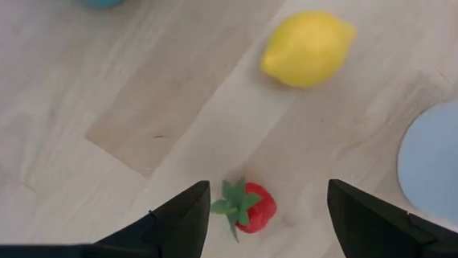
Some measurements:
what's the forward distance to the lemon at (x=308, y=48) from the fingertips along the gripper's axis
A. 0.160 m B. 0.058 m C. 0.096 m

B

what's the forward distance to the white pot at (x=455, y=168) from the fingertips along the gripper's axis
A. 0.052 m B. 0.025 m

A

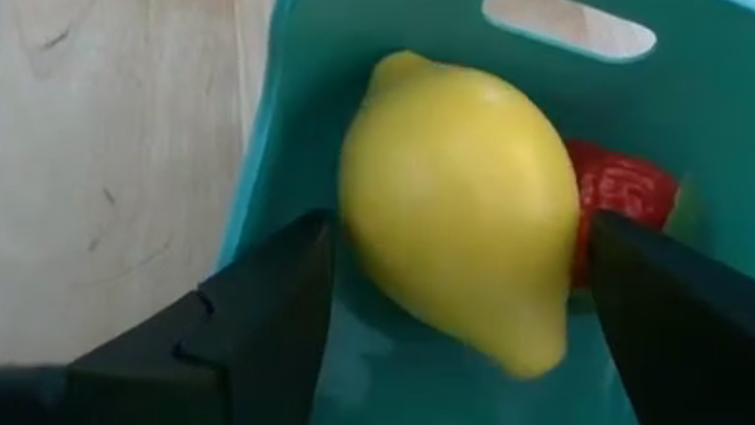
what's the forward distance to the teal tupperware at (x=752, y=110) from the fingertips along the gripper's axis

0.013 m

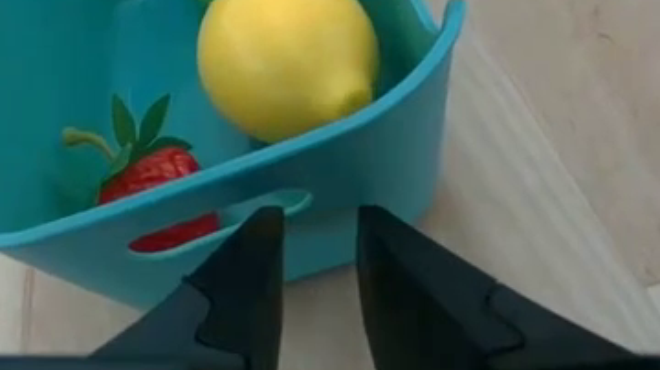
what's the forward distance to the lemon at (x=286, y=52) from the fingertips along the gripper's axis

0.025 m

